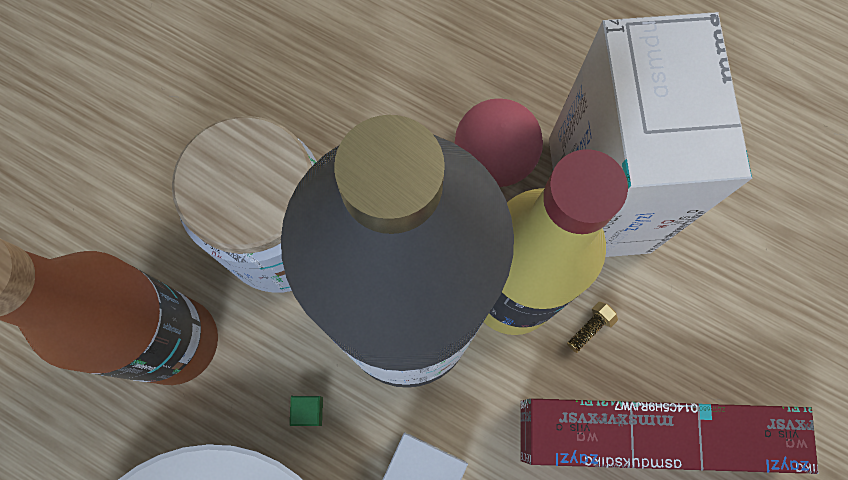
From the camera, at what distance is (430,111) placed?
0.537 m

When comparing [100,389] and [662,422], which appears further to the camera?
[100,389]

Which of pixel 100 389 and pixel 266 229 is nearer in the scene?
pixel 266 229

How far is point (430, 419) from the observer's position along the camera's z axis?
482mm

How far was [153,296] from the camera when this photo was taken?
0.378 meters

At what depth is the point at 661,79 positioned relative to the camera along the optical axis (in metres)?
0.367

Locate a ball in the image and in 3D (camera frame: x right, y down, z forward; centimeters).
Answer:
[502,139], at (5.1, -6.5, 46.8)

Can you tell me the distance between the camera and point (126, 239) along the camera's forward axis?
0.511 m

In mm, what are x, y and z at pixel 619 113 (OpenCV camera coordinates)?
(98, -63, 362)

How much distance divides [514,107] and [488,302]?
245mm

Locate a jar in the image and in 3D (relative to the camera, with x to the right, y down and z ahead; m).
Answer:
[241,194], at (-0.099, -0.025, 0.394)

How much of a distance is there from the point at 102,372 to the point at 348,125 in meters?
0.248

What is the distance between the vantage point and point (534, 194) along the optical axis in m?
0.350

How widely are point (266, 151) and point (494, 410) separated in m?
0.227

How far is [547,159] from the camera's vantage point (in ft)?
1.734

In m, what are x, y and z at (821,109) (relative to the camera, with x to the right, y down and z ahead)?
(0.297, -0.097, 0.540)

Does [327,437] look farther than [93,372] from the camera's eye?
Yes

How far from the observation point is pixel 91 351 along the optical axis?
1.123 ft

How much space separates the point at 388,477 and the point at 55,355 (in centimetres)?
20.1
